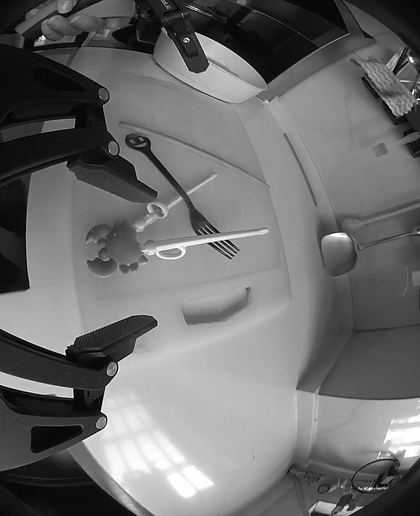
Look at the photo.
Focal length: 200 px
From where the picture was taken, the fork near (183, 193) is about 20.2 cm away.
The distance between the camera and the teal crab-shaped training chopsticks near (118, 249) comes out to 13.6 cm.
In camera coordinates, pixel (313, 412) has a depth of 24.9 cm.
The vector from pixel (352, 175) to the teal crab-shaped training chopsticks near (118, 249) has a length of 53.8 cm.
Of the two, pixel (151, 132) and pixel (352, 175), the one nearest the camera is pixel (151, 132).
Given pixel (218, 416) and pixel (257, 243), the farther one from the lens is pixel (257, 243).
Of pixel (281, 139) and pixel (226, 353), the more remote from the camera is pixel (281, 139).
